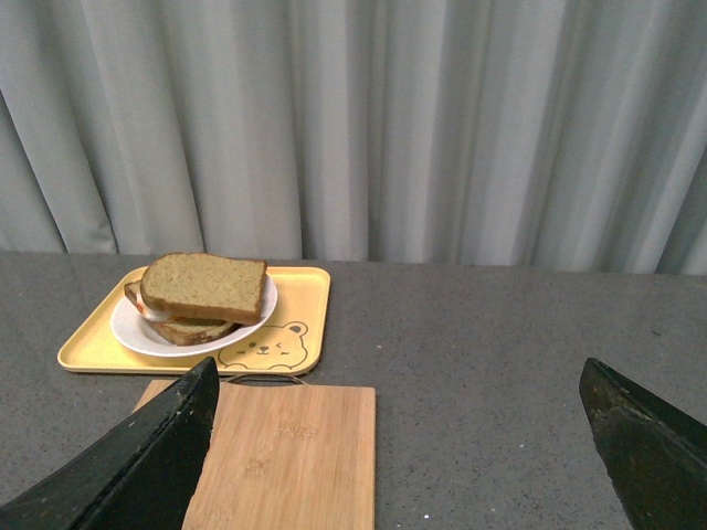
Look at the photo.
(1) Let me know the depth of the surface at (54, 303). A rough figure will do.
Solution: Roughly 25 inches
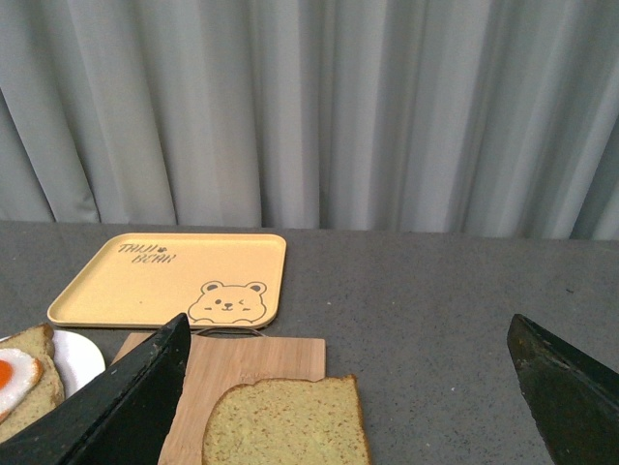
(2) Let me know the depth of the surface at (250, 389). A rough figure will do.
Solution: Roughly 15 inches
